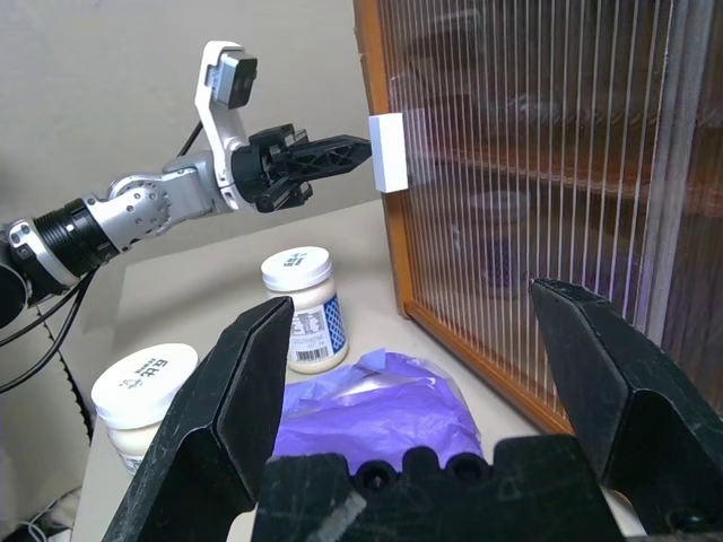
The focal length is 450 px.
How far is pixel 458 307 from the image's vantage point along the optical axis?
0.316 metres

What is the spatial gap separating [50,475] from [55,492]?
0.162 ft

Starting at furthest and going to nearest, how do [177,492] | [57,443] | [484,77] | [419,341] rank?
[57,443], [419,341], [484,77], [177,492]

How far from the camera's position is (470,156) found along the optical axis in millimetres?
263

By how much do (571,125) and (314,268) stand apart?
0.658 feet

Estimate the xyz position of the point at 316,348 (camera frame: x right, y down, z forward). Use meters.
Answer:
(-0.034, 0.065, 0.358)

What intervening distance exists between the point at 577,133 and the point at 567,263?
0.197 feet

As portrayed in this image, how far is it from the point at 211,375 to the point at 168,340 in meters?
0.395

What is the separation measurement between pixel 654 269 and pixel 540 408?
0.386 ft

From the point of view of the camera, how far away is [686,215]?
0.157 meters

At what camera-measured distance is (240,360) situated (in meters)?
0.078

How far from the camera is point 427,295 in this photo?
0.354 metres

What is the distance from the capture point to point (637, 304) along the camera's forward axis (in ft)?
0.595

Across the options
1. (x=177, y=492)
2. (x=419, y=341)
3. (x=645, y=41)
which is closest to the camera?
(x=177, y=492)

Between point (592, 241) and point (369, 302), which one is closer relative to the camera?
point (592, 241)

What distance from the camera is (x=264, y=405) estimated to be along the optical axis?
0.083 metres

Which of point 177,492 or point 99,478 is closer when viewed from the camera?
point 177,492

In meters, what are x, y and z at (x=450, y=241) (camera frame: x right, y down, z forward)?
(0.062, -0.019, 0.305)

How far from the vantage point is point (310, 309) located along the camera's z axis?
13.47 inches

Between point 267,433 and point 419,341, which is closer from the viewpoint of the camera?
point 267,433

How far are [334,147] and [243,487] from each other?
30.9 cm

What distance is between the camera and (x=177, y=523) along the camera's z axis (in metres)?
0.061

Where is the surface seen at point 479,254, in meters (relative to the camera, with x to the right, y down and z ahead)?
(0.075, -0.008, 0.278)
